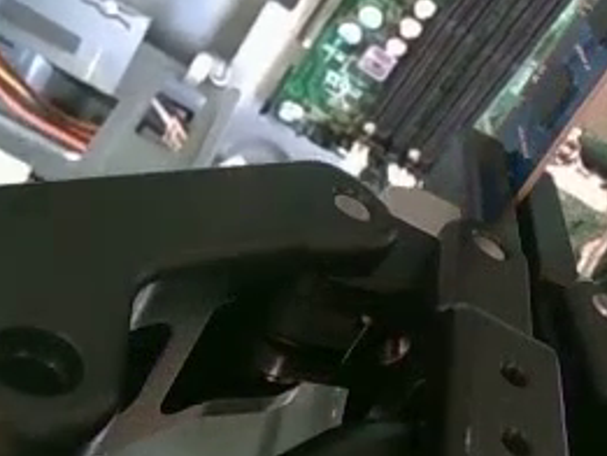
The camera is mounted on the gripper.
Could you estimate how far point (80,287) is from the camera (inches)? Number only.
3.2

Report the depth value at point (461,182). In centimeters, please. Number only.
14.0

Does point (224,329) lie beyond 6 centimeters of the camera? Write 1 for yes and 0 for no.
1

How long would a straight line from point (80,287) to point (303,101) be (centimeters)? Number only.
28.7

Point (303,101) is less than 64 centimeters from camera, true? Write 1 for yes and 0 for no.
1

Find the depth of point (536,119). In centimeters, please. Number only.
14.5

